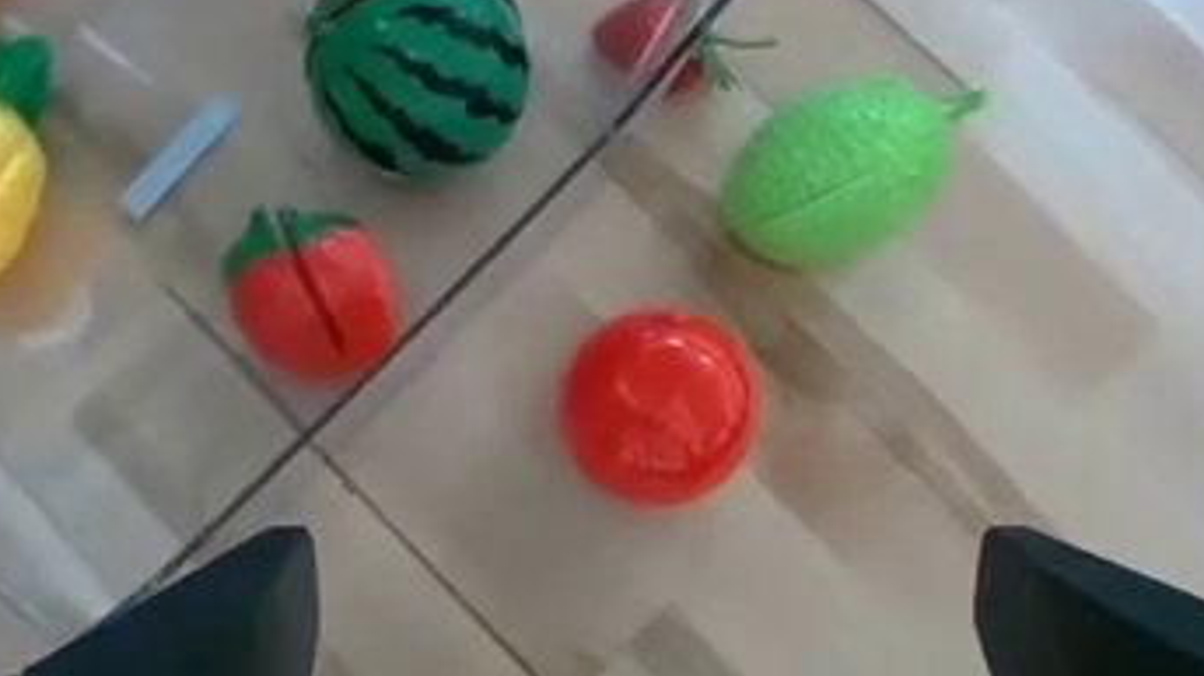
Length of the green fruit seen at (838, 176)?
2.6 in
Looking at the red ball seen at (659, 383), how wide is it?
2.0 in
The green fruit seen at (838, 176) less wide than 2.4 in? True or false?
true
